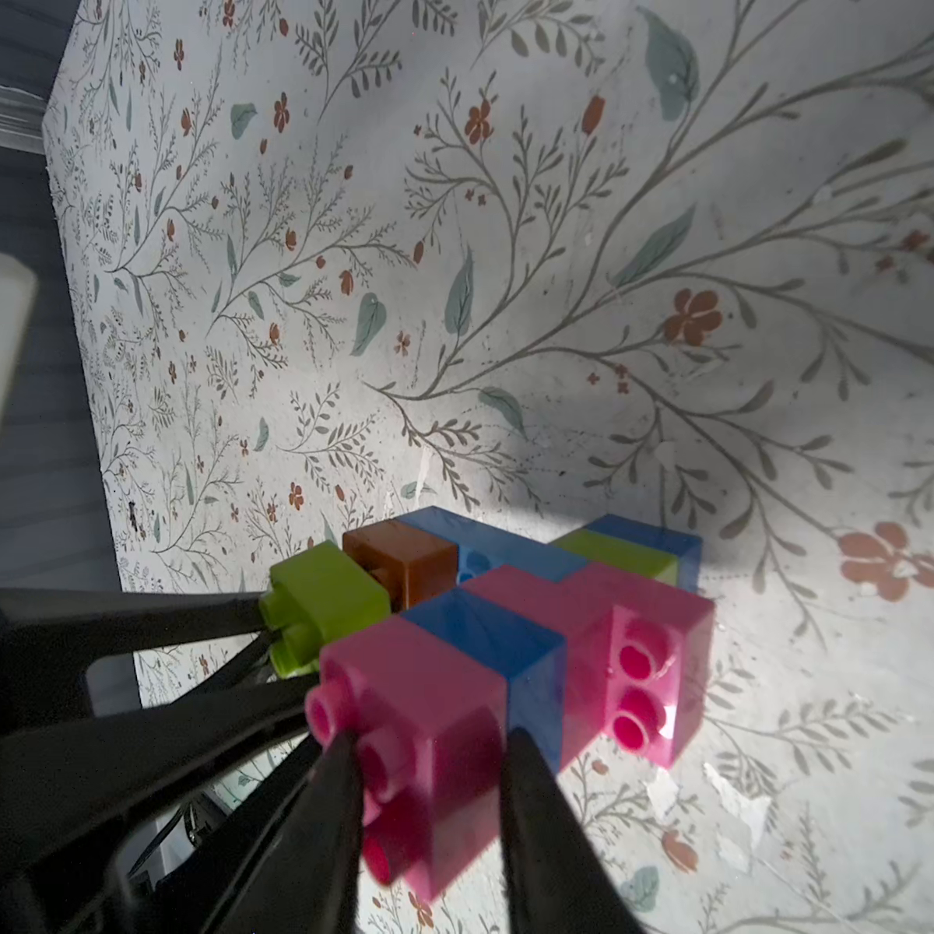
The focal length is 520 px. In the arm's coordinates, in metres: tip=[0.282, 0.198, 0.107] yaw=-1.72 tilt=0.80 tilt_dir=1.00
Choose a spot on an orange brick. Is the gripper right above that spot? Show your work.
Orange brick: at (404, 557)
Going straight down, the gripper lands at: (444, 755)
Error right in the picture ≈ -0.047 m
Error up in the picture ≈ 0.015 m
Picture right, in the arm's axes = (cos(yaw), sin(yaw)) = (cos(-1.72), sin(-1.72)) = (-0.149, -0.989)
Picture up, in the arm's axes = (-sin(yaw), cos(yaw)) = (0.989, -0.149)
Move = error right × picture right + error up × picture up = -0.047 × (-0.149, -0.989) + 0.015 × (0.989, -0.149) = (0.022, 0.044) m
New position = tip + move = (0.282, 0.198) + (0.022, 0.044) = (0.304, 0.242) m
Length of the move = √(0.022² + 0.044²) = 0.049 m
Lined up (within 0.02 m)? 0.049 ≥ 0.02, so no
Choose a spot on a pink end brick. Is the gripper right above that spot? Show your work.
Pink end brick: at (425, 714)
Going straight down, the gripper lands at: (444, 755)
Error right in the picture ≈ 0.004 m
Error up in the picture ≈ 0.014 m
Picture right, in the arm's axes = (cos(yaw), sin(yaw)) = (cos(-1.72), sin(-1.72)) = (-0.149, -0.989)
Picture up, in the arm's axes = (-sin(yaw), cos(yaw)) = (0.989, -0.149)
Move = error right × picture right + error up × picture up = 0.004 × (-0.149, -0.989) + 0.014 × (0.989, -0.149) = (0.013, -0.006) m
New position = tip + move = (0.282, 0.198) + (0.013, -0.006) = (0.295, 0.192) m
Length of the move = √(0.013² + (-0.006)²) = 0.014 m
Lined up (within 0.02 m)? 0.014 < 0.02, so yes
